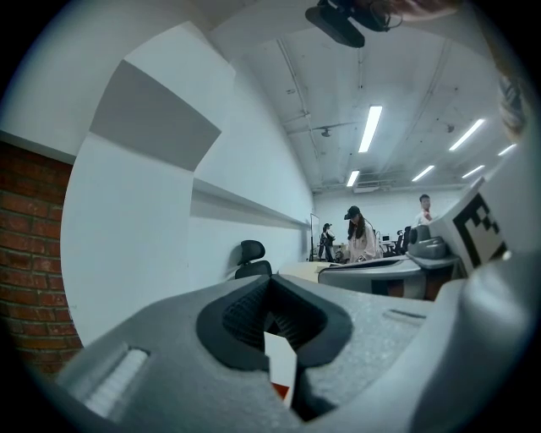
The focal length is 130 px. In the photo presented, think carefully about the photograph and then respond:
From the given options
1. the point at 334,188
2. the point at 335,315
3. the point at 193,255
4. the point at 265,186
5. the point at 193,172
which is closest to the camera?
the point at 335,315

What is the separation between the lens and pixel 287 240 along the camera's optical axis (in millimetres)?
2120

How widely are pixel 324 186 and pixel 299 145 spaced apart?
242.3 cm

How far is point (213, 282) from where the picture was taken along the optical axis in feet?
2.363

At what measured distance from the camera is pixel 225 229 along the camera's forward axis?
0.865m

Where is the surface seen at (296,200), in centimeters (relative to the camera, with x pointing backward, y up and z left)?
(-222.8, 23.3, -45.8)

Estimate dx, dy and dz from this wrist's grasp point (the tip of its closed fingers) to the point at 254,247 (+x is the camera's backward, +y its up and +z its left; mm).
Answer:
(-942, -229, 146)

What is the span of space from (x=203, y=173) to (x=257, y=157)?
618 mm

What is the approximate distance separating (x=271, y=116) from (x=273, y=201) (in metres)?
1.228

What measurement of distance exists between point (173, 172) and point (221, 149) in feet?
1.154

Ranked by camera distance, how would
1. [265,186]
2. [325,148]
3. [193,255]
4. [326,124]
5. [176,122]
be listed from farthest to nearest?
1. [325,148]
2. [326,124]
3. [265,186]
4. [193,255]
5. [176,122]

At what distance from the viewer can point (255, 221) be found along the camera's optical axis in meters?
1.246

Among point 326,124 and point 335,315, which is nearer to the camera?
point 335,315

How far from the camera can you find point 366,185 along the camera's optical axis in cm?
414.2

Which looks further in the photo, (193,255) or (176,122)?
(193,255)

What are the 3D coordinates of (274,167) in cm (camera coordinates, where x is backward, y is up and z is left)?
(-139.5, 52.2, -4.4)

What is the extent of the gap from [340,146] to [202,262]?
3.544 metres

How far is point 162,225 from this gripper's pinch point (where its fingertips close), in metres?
0.442

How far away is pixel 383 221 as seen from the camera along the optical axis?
3915 millimetres

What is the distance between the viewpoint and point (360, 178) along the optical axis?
3994mm

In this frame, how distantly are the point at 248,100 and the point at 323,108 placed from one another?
154.5cm

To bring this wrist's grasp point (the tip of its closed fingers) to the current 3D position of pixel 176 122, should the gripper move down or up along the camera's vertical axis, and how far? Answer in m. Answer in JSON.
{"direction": "up", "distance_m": 0.342}

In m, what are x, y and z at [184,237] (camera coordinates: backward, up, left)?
(-0.426, -0.088, 0.323)

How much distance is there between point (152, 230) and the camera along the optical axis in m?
0.321

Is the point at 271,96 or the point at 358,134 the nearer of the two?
the point at 271,96

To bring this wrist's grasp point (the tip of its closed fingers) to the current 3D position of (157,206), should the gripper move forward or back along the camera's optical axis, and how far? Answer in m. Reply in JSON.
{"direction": "forward", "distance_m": 0.231}

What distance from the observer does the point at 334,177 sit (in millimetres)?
4169
